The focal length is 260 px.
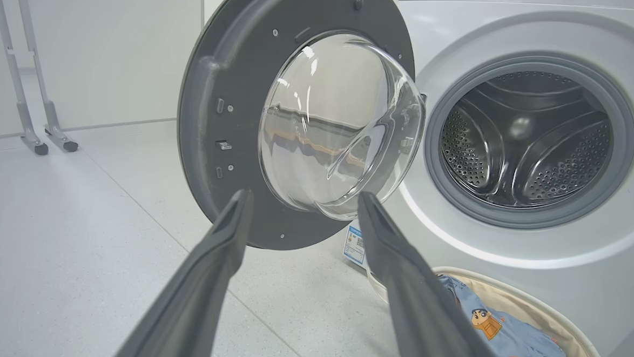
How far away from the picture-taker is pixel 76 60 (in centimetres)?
144.4

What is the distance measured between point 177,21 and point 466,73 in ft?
6.26

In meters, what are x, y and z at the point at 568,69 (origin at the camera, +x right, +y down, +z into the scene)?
(0.451, -0.195, 0.454)

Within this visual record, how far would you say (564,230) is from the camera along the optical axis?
20.10 inches

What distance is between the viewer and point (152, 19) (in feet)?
5.36

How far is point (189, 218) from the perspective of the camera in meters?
1.02

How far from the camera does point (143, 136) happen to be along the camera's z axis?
180.5cm

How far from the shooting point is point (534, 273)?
542 millimetres

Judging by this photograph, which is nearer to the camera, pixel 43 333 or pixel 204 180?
pixel 204 180

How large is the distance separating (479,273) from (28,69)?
222.9cm

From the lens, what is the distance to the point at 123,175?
126.4 cm

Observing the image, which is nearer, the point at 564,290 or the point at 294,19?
the point at 294,19

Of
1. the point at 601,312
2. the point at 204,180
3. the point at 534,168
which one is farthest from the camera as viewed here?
the point at 534,168

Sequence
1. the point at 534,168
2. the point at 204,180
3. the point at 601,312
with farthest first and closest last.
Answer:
the point at 534,168 > the point at 601,312 > the point at 204,180

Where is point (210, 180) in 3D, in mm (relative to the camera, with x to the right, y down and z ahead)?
(-139, 2, 344)

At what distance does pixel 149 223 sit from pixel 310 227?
0.76 meters

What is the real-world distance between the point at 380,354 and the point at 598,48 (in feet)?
2.46

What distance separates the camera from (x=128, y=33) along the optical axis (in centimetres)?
157.4

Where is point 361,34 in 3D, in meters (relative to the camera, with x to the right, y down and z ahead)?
(0.071, -0.228, 0.420)

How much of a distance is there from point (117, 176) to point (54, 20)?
0.94m

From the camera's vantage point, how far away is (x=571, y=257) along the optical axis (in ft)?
1.67

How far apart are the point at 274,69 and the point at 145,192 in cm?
109.0

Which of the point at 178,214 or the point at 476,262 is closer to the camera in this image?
the point at 476,262
